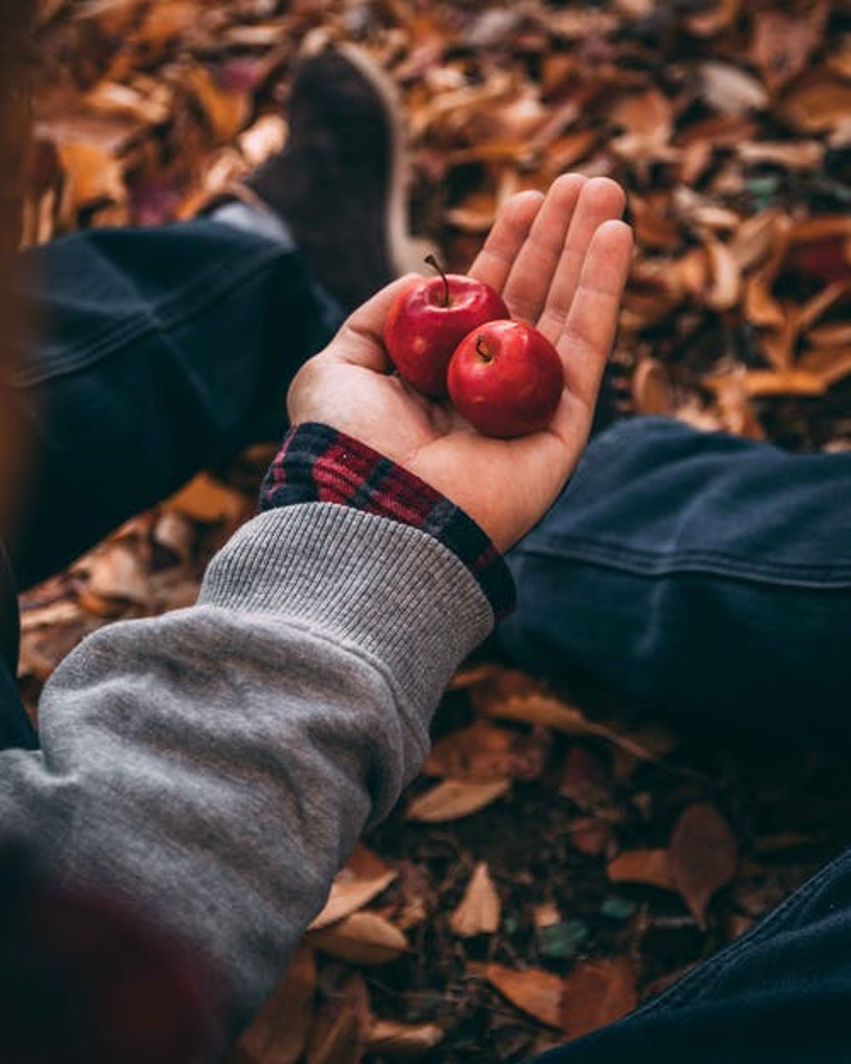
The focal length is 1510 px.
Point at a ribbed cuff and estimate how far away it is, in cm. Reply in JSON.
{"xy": [356, 591], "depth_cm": 53.9}
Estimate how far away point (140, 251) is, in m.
0.75
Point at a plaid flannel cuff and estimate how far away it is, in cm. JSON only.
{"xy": [383, 497], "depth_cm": 57.3}
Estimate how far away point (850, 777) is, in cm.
71.4
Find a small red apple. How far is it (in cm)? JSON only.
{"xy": [436, 326], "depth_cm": 65.9}
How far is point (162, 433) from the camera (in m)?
0.73
